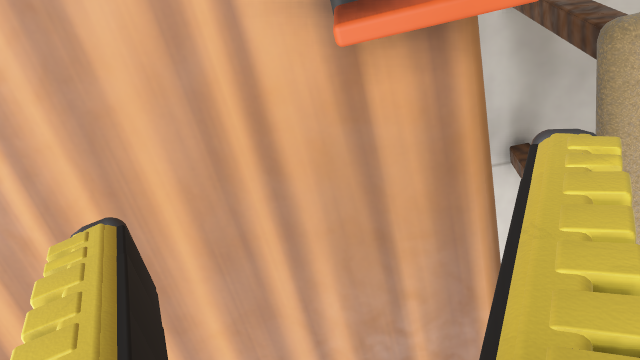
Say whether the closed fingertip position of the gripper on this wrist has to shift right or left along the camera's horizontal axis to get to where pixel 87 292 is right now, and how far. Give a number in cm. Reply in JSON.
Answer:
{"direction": "left", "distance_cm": 5.1}

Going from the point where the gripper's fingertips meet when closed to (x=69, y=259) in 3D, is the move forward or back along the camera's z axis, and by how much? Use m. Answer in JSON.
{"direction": "back", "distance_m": 0.018}

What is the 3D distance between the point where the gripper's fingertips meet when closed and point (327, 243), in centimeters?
19.8

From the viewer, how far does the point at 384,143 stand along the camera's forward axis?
299 mm

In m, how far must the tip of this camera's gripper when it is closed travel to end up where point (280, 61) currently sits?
0.159

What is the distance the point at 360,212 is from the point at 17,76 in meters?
0.214

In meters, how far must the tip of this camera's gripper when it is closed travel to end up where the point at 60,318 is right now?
0.068

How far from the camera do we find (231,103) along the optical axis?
290 millimetres

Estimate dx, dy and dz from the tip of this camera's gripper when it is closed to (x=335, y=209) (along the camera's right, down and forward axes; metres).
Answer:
(0.008, 0.007, 0.182)

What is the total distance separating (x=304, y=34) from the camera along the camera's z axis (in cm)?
27.0

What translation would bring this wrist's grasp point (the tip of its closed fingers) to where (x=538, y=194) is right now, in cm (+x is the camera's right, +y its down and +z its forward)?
(4.2, -0.8, -3.9)

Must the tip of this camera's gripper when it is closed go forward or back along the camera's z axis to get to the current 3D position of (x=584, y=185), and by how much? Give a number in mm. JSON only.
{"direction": "back", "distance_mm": 42}

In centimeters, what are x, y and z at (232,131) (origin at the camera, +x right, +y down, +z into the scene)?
(-5.1, -2.8, 29.8)

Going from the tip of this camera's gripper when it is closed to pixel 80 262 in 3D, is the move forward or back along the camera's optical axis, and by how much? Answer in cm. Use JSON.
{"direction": "back", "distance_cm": 2.0}

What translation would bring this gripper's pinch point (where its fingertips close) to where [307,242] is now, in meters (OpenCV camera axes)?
(-0.010, 0.030, 0.195)

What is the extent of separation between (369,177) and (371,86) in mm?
58

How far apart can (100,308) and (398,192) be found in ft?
0.764

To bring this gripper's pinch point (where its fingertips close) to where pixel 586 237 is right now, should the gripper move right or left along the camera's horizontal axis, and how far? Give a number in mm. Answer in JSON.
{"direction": "right", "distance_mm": 43}

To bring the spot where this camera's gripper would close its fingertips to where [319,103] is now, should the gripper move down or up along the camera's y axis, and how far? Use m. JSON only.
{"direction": "up", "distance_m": 0.055}

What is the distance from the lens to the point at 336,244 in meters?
0.335
